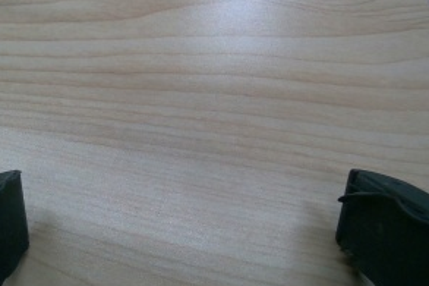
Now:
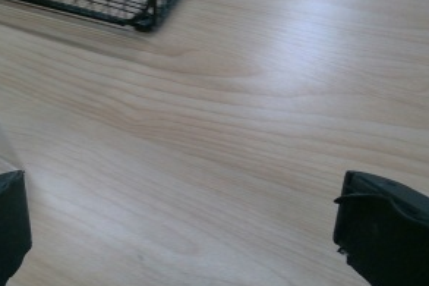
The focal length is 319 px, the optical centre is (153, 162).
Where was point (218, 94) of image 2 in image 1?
[33, 28]
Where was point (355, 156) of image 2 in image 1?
[215, 86]
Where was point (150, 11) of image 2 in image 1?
out of view
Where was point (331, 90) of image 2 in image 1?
[190, 0]
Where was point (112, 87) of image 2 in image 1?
out of view
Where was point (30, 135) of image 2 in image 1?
out of view
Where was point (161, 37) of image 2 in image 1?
out of view
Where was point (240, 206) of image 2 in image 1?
[44, 187]
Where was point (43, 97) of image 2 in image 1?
out of view
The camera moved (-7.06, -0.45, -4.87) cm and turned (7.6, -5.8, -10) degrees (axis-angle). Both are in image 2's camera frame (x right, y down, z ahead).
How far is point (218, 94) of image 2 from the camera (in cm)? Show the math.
Match in image 1: (33, 28)
Lens distortion: small
Without the rotation = (33, 28) rotated by (-7.6, 5.8, 10) degrees = (93, 64)
Shift in x = 93 - 218 = -125 px
Pixels from centre = 93 - 153 = -60 px
Depth = (focal length * move right - pixels from centre * move ahead) / shift = (319 * (-7.06) - (-60) * (-4.87)) / (-125) = (-2252.14 - 292.2) / (-125) = -2544.34 / (-125) = 20.4 cm
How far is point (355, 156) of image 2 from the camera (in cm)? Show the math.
Match in image 1: (215, 86)
Lens distortion: small
Without the rotation = (215, 86) rotated by (-7.6, 5.8, 10) degrees = (256, 143)
Shift in x = 256 - 355 = -99 px
Pixels from centre = 256 - 153 = 103 px
Depth = (focal length * move right - pixels from centre * move ahead) / shift = (319 * (-7.06) - 103 * (-4.87)) / (-99) = (-2252.14 - (-501.61)) / (-99) = -1750.53 / (-99) = 17.7 cm
